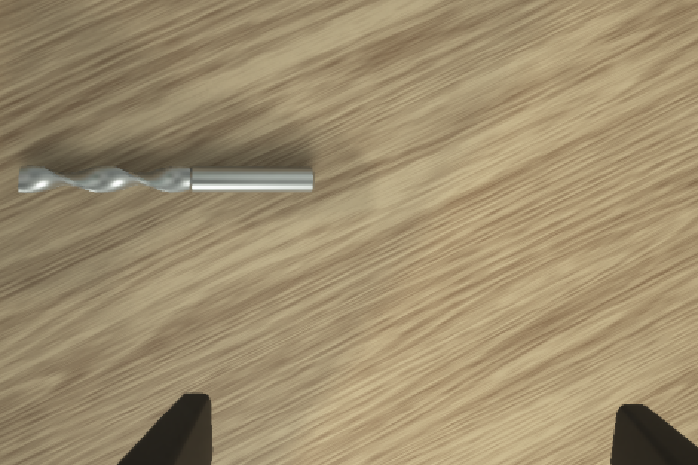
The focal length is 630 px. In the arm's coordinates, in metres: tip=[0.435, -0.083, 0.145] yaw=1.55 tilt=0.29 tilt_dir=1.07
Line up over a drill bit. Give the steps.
Drill bit: at (173, 179)
Where the gripper would land: (305, 196)
Error right in the image ≈ -0.042 m
Error up in the image ≈ 0.011 m
Image right, in the arm's axes = (cos(yaw), sin(yaw)) = (cos(1.55), sin(1.55)) = (0.021, 1.000)
Image up, in the arm's axes = (-sin(yaw), cos(yaw)) = (-1.000, 0.021)
Move = error right * image right + error up * image up = -0.042 * (0.021, 1.000) + 0.011 * (-1.000, 0.021) = (-0.012, -0.042) m
Target = tip + move = (0.435, -0.083) + (-0.012, -0.042) = (0.423, -0.125) m
Length of the move = sqrt((-0.012)^2 + (-0.042)^2) = 0.044 m
Lined up already (within 0.02 m)? 0.044 >= 0.02, so no
